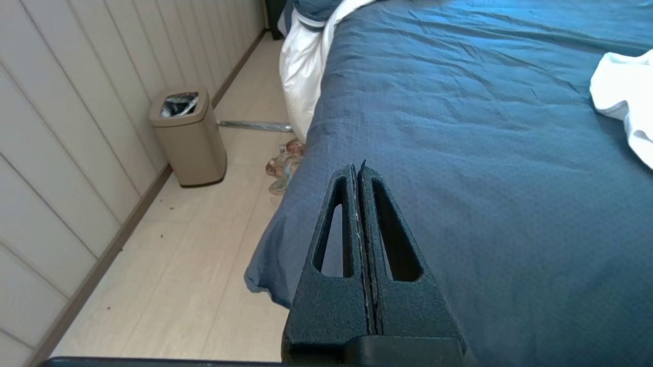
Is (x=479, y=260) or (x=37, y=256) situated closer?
(x=479, y=260)

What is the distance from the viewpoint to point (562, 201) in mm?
350

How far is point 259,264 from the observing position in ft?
1.378

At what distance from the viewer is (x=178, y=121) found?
3.205 ft

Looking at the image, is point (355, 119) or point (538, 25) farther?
point (538, 25)

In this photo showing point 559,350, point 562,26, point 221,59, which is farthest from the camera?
point 221,59

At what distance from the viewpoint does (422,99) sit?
0.474 metres

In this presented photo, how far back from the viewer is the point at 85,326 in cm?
83.6

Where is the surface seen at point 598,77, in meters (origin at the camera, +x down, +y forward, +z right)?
(-0.165, 0.487, 0.400)

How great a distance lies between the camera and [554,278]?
12.90 inches

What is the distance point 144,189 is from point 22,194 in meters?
0.353

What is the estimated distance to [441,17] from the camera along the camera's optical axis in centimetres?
71.2

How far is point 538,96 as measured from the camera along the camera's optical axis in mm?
479

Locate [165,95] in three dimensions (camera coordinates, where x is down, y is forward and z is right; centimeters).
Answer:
(-30.4, 107.1, -52.4)

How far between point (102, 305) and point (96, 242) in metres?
0.167

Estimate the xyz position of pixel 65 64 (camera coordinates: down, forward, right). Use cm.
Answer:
(-29.2, 77.2, -61.2)

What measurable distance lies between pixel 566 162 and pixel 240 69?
1.637 metres

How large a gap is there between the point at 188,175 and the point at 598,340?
1082mm

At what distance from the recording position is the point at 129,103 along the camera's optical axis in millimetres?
974

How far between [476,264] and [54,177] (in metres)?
0.909

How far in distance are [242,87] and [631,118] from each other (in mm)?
1499

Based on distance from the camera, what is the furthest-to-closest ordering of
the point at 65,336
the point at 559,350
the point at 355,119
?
the point at 65,336, the point at 355,119, the point at 559,350

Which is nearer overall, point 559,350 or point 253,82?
point 559,350
